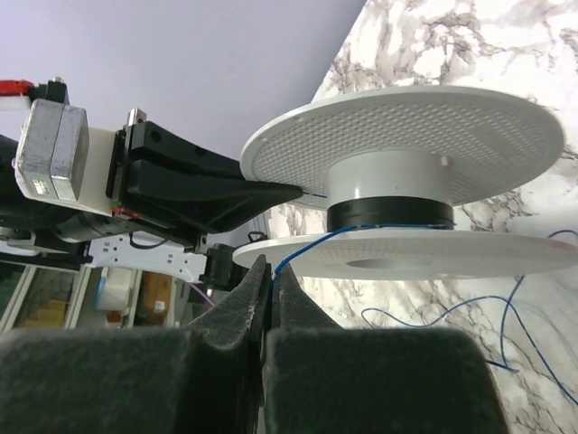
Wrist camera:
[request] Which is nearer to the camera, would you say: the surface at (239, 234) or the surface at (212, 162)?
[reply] the surface at (212, 162)
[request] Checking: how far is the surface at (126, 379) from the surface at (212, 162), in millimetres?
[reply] roughly 235 millimetres
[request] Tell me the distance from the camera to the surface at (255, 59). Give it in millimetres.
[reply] roughly 717 millimetres
